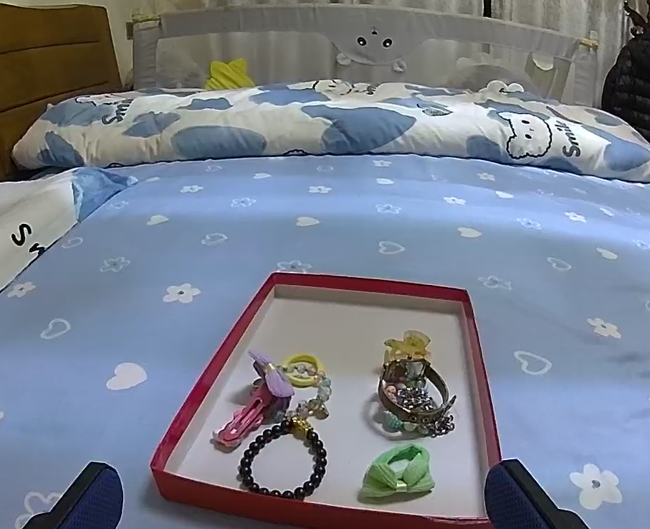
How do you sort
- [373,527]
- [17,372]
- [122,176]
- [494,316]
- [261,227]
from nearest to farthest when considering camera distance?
[373,527]
[17,372]
[494,316]
[261,227]
[122,176]

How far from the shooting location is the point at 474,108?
46.44 inches

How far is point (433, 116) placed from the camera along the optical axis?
1.106 metres

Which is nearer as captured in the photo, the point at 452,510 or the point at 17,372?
the point at 452,510

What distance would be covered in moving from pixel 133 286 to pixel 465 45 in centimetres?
160.3

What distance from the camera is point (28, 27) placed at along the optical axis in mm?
979

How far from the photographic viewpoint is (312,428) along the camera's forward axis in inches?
11.73

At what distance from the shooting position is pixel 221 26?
5.079 ft

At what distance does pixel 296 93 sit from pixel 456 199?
2.131 ft

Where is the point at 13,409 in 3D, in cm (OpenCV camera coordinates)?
(-27.2, 11.5, 30.2)

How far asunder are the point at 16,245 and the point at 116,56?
140.5cm

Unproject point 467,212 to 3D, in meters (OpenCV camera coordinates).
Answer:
(0.243, -0.094, 0.736)

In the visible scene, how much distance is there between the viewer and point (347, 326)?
1.415 feet

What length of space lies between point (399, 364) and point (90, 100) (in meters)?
1.213

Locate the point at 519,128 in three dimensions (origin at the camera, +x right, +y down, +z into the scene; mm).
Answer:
(531, -392, 1109)

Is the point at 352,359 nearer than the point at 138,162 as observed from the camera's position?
Yes

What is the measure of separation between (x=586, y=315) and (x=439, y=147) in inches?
28.10

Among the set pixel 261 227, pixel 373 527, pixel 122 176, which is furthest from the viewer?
pixel 122 176

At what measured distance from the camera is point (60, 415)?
30.1 cm

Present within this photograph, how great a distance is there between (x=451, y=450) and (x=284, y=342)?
0.187 metres

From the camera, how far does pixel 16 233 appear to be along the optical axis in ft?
1.905

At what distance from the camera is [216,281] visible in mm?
515

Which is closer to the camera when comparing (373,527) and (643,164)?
(373,527)
